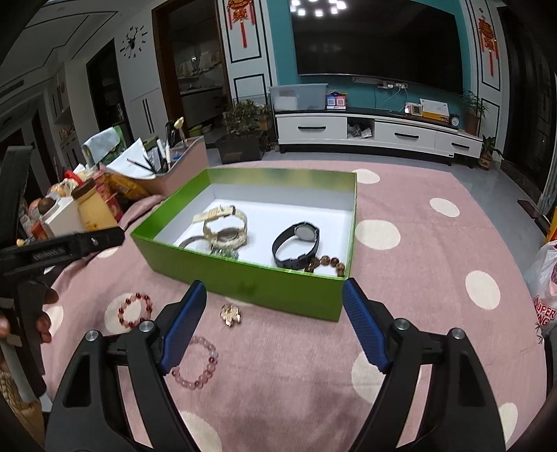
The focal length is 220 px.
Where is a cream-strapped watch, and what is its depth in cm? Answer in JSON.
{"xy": [230, 237], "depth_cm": 30.0}
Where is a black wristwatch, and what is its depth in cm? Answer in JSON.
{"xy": [304, 231], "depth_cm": 28.9}
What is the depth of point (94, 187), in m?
0.308
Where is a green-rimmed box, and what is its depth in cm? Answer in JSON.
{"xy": [277, 198], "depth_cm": 37.6}
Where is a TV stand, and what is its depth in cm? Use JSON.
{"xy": [393, 130], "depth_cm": 146.8}
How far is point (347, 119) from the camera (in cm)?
153.7
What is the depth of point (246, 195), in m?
0.394
